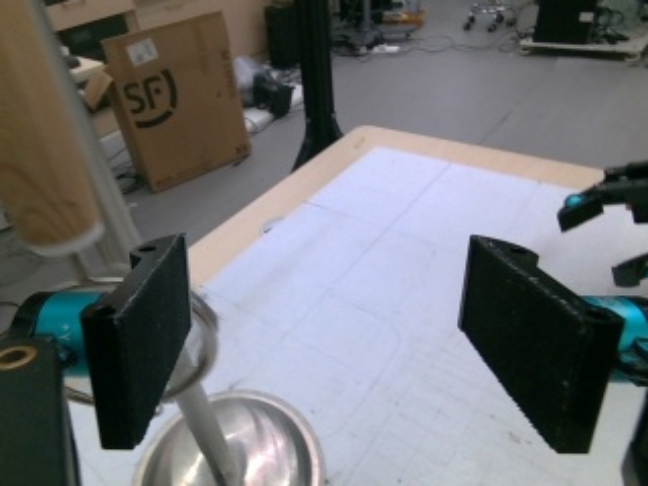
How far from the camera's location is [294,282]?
19.58 inches

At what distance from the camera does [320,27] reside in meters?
1.399

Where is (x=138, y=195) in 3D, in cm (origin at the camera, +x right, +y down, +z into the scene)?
(-83.3, -21.4, 190.3)

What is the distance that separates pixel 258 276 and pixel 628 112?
2340 millimetres

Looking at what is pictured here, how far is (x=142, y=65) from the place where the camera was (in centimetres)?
163.4

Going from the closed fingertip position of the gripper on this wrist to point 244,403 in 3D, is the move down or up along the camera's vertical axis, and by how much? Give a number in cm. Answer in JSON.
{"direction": "down", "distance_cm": 13.2}

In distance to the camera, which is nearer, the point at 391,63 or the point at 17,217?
the point at 17,217

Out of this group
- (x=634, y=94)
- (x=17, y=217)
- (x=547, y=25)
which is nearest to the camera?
(x=17, y=217)

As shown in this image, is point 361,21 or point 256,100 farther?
point 361,21

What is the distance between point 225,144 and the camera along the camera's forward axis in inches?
79.52

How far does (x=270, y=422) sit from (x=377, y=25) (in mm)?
3872

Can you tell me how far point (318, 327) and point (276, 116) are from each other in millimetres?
2157

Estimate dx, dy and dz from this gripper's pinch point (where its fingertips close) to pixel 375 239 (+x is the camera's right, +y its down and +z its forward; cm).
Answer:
(6.3, -1.1, 43.6)

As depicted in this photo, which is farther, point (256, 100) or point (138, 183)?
point (256, 100)

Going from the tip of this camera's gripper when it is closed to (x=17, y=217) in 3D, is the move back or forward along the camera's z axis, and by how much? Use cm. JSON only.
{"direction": "back", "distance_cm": 1.9}

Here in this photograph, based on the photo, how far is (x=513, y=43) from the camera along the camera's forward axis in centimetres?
314.9

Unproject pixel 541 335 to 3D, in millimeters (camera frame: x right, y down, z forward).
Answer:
(38, 16, 80)

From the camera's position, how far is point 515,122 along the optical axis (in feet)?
7.205

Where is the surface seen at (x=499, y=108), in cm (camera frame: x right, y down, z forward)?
(89.5, -69.5, 235.0)

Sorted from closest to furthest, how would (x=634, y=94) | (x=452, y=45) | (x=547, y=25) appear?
(x=634, y=94)
(x=547, y=25)
(x=452, y=45)

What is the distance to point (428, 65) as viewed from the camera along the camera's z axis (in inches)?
115.92

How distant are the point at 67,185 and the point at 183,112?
1884 mm

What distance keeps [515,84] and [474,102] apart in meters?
0.357

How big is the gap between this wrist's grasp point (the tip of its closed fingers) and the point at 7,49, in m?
0.083

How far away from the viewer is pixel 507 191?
612 millimetres

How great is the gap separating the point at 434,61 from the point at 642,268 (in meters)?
2.960

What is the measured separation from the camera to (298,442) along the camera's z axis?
1.142 ft
